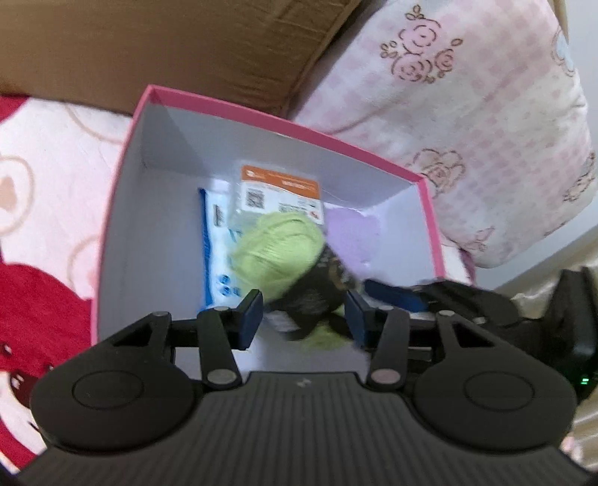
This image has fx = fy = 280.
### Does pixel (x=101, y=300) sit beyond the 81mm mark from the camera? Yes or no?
Yes

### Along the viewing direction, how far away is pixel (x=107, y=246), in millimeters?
Roughly 118mm

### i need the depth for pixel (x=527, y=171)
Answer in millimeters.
Roughly 309mm

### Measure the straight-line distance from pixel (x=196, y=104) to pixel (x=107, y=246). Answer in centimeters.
Roughly 11.2cm

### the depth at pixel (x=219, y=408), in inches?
Roughly 1.9in

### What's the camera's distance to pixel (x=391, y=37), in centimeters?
Roughly 20.6cm

